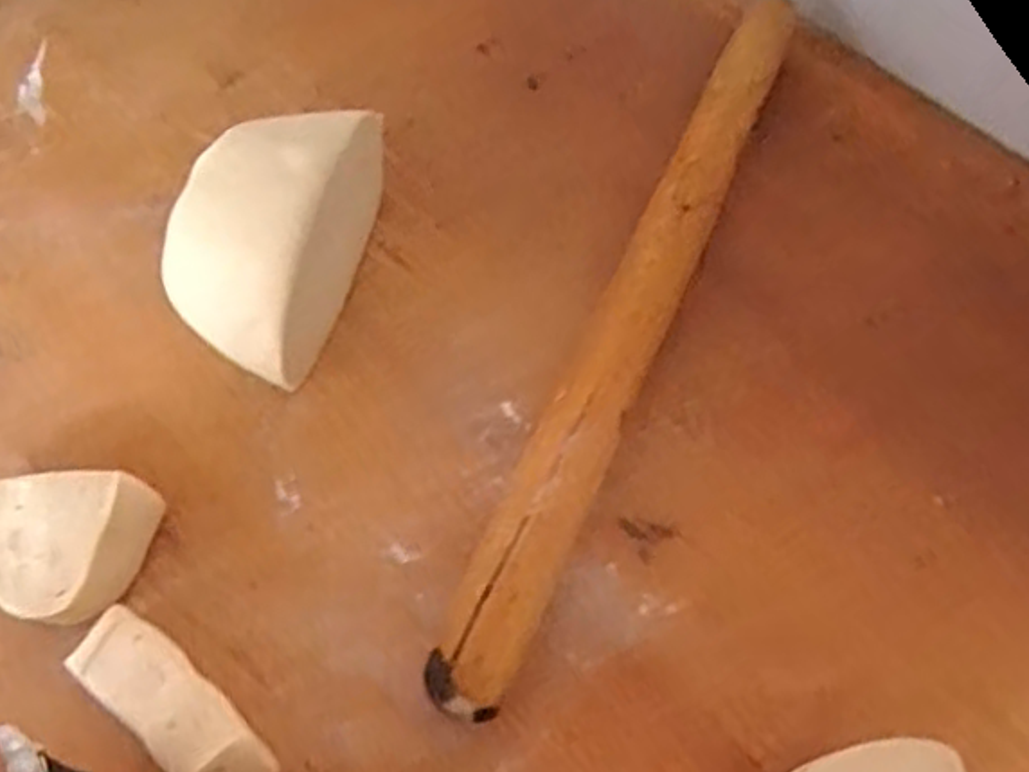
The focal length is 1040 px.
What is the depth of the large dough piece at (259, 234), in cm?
56.7
